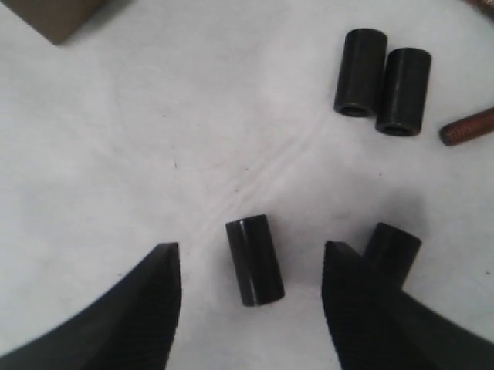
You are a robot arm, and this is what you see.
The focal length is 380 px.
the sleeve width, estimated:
1.7 cm
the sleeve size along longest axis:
3.3 cm
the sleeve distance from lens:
14.9 cm
